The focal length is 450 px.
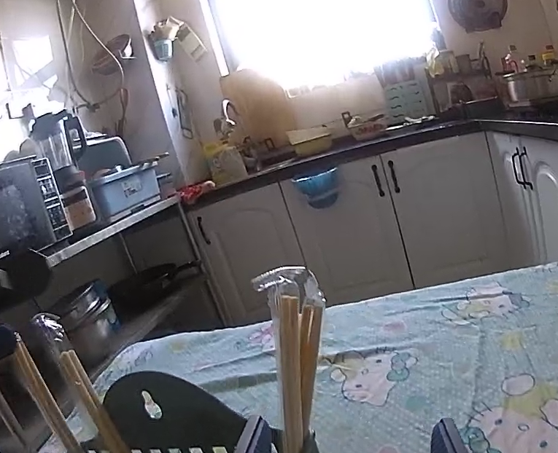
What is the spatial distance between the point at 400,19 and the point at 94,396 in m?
2.304

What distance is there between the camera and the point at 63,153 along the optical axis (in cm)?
135.6

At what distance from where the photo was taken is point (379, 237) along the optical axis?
1.721 metres

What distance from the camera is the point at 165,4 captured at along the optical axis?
2.267 meters

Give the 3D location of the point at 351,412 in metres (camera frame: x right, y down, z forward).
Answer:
(0.064, 0.168, 0.376)

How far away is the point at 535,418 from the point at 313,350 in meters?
0.221

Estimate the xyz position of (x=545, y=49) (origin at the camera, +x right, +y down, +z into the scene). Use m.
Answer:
(1.204, -0.922, 1.758)

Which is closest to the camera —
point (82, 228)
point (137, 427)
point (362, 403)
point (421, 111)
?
point (137, 427)

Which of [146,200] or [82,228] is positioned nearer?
[82,228]

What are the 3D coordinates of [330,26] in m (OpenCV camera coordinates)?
(0.225, -1.065, 2.187)

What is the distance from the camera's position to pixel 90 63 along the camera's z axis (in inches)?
76.82

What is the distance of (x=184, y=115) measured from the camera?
231.0 centimetres

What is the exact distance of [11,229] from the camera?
1046mm

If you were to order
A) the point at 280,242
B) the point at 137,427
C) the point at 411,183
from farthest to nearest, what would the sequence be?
the point at 280,242 → the point at 411,183 → the point at 137,427

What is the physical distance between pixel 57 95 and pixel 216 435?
6.549ft

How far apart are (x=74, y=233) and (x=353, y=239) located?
1035 mm

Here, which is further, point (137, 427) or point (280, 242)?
point (280, 242)

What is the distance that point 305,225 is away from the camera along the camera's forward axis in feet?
5.856

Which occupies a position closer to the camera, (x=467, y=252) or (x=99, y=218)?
(x=99, y=218)

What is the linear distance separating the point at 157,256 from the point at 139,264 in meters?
0.113

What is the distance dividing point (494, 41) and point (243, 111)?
1296 millimetres

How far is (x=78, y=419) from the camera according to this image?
552 millimetres

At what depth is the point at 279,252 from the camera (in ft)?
6.039
